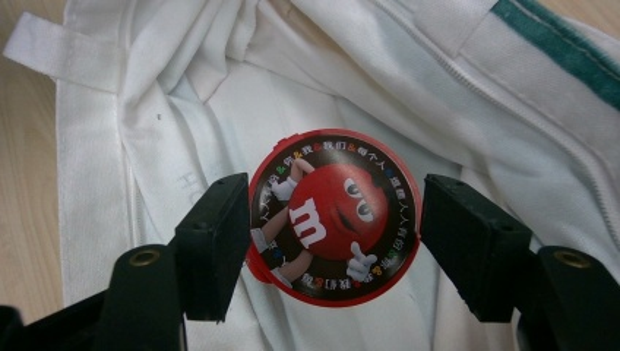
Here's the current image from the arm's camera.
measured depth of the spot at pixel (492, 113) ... 12.7 centimetres.
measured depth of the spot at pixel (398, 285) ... 17.6 centimetres.
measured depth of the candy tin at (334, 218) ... 11.0 centimetres.
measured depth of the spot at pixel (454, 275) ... 8.1 centimetres.
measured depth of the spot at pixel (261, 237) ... 11.0 centimetres.
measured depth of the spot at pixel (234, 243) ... 7.9 centimetres.
